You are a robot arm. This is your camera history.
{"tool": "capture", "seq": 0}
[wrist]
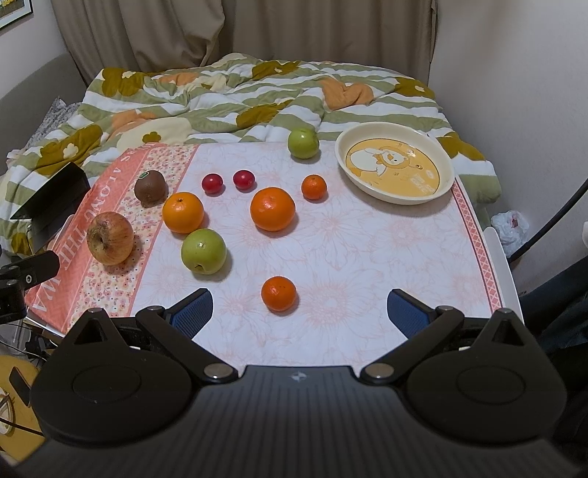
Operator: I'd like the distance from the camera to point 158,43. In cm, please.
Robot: Approx. 109.1 cm.
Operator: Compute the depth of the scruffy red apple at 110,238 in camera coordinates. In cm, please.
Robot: Approx. 28.8 cm.
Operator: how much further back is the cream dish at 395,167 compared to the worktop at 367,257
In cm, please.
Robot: Approx. 9.5 cm.
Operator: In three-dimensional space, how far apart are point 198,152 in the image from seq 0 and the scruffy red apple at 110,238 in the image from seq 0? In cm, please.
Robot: Approx. 25.0 cm.
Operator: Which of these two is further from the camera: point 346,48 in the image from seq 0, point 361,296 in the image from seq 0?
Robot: Point 346,48 in the image from seq 0.
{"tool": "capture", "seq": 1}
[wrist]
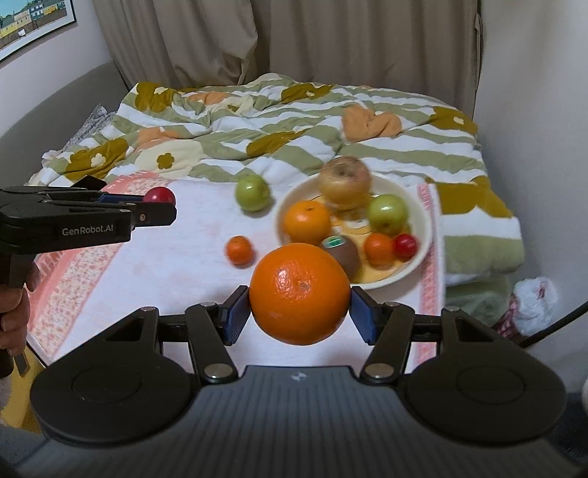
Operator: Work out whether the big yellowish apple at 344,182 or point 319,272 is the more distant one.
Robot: The big yellowish apple at 344,182.
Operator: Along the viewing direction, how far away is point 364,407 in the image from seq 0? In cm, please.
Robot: Approx. 4.5 cm.
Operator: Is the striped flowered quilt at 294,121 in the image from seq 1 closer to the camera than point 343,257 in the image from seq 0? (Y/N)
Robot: N.
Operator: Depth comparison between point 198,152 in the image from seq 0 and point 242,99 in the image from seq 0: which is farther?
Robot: Point 242,99 in the image from seq 0.
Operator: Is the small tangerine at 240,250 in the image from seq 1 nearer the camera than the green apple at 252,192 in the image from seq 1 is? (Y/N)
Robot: Y.
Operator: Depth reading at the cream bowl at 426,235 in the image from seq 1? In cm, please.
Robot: Approx. 30.2 cm.
